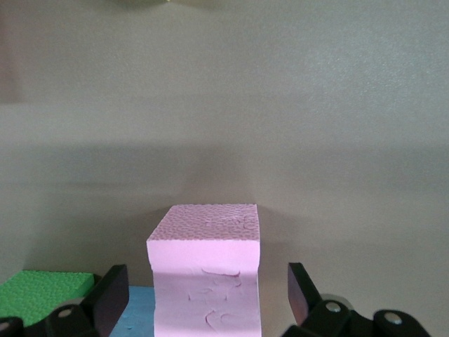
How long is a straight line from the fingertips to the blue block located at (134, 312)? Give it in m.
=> 0.066 m.
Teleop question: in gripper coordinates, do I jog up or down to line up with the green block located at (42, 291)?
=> Down.
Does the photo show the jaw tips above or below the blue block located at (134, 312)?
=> Above.
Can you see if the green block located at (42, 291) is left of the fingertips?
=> Yes.
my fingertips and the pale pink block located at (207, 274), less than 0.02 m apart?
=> No.
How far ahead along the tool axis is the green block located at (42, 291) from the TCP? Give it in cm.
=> 2.2 cm.
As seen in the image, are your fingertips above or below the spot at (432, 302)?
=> Above.
